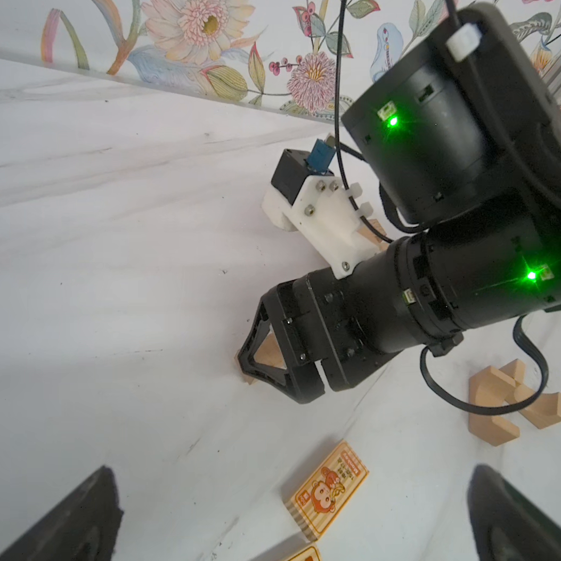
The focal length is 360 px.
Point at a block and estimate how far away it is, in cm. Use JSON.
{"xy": [316, 504], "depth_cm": 24.0}
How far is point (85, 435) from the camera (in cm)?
22.9
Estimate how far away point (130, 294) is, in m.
0.294
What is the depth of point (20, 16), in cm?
41.4
